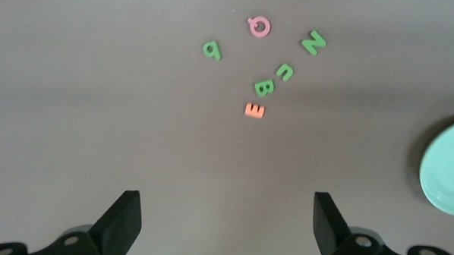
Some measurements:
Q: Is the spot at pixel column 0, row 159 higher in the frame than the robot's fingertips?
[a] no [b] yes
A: [b]
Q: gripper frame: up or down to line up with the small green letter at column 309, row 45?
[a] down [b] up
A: [b]
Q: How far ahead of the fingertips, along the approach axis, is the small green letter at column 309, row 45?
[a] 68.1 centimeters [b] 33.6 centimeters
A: [b]
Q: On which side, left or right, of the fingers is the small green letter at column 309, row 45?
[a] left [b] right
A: [b]
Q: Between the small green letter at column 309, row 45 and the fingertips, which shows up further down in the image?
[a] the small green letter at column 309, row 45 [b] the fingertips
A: [b]
